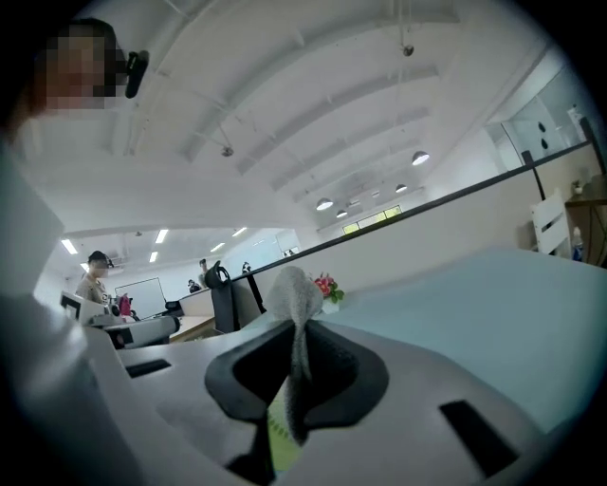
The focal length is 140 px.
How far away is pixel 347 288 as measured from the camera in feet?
2.063

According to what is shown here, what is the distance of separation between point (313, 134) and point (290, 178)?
1596mm

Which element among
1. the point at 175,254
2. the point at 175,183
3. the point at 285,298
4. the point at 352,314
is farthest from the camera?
the point at 175,254

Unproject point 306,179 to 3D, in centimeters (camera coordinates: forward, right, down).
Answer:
(471.3, 12.5, -234.4)

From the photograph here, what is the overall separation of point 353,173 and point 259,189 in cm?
339.3

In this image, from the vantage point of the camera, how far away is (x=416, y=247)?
0.489 m

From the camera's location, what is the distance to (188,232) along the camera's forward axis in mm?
4062

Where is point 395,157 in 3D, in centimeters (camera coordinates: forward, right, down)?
(425.2, 339.4, -333.3)

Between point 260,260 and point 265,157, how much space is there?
3.969m

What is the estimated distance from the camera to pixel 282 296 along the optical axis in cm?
11.4

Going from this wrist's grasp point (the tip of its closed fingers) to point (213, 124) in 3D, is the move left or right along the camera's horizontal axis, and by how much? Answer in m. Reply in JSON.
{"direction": "left", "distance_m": 1.496}

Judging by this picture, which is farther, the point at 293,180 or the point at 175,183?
the point at 293,180

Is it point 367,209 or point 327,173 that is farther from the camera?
point 367,209

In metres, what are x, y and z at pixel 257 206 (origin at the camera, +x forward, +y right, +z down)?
(3.899, -1.305, -1.161)

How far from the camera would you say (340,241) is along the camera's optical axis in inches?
24.80

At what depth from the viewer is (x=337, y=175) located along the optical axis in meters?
4.827

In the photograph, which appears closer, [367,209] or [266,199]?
[266,199]

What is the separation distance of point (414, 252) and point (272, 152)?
12.575 ft

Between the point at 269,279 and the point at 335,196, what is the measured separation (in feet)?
19.107

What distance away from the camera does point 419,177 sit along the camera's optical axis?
183.85 inches

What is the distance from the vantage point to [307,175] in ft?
14.545

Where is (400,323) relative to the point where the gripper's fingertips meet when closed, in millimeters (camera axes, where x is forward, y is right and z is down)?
(182, 247, 134)

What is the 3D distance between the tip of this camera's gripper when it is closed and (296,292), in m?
0.018

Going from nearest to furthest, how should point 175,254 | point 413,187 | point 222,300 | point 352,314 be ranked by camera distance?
point 352,314 → point 222,300 → point 175,254 → point 413,187

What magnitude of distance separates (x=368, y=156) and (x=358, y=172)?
0.796 metres

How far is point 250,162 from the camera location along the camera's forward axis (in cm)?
324.0

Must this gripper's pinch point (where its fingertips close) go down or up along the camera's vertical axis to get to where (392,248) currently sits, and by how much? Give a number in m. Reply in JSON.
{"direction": "up", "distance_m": 0.049}
